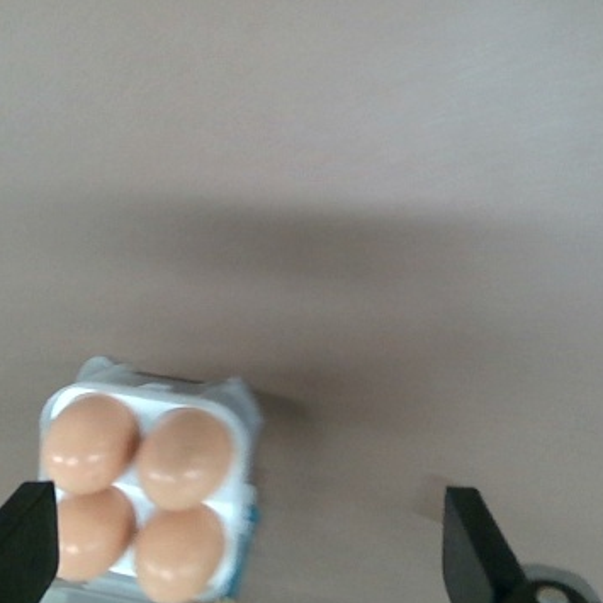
Prompt: Tell me how much farther the gripper must advance to line up with the box near (146, 490). (in meters)
Response: About 0.127m

Prompt: Tell me whether the box near (146, 490) is left or right of the end effector.
Response: Left

